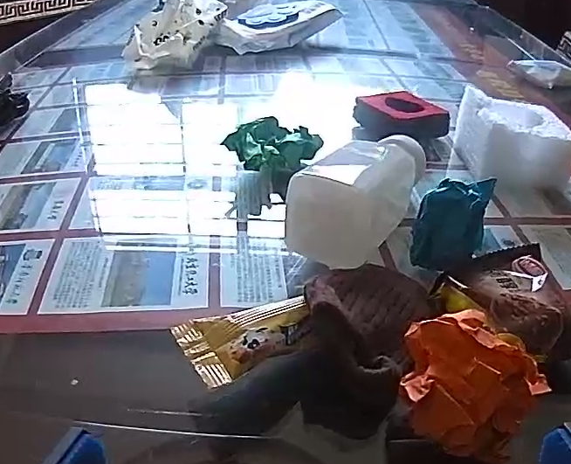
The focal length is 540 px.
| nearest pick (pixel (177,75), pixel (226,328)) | Pixel (226,328) |
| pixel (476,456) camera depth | 19.6 cm |
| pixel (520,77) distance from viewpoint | 69.9 cm |
